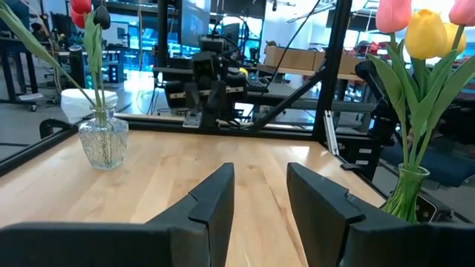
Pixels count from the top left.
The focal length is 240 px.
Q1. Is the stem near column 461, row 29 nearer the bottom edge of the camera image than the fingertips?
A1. No.

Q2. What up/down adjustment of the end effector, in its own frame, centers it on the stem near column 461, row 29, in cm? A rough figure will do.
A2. Move 7 centimetres up.

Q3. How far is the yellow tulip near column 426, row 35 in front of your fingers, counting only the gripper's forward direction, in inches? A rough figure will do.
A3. 6 inches or so.

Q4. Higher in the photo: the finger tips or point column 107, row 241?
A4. In the photo, the finger tips appear higher than point column 107, row 241.

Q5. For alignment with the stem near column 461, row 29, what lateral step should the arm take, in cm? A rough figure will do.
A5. 20 centimetres right or so.

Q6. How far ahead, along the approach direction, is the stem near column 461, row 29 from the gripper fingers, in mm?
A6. Roughly 157 millimetres.

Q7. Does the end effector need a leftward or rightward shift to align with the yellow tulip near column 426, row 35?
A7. Going by the photo, right.

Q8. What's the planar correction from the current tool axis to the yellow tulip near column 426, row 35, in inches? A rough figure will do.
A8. Go 7 inches right and 3 inches up.

